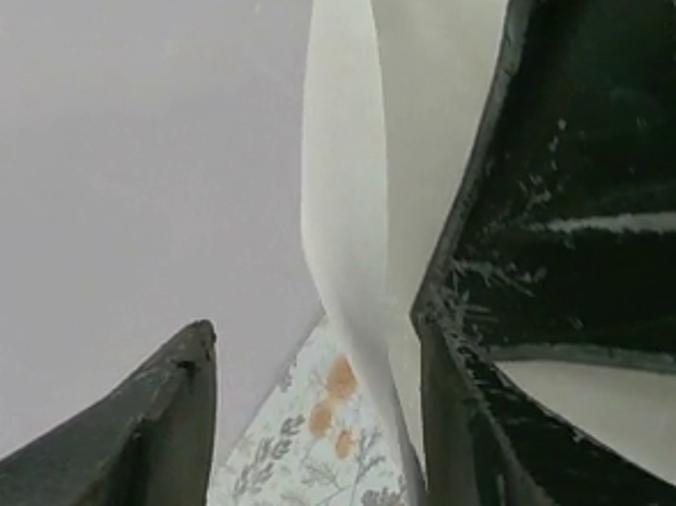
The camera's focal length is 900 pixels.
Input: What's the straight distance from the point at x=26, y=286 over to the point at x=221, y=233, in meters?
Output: Looks like 0.152 m.
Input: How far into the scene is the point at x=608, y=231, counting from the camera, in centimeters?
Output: Close to 13.5 cm.
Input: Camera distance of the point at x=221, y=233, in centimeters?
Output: Close to 71.1 cm.
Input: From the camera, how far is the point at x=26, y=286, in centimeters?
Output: The depth is 66.3 cm.
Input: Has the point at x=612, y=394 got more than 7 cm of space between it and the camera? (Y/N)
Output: Y
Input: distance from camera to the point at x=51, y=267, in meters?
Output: The camera is 0.665 m from the point at x=51, y=267.
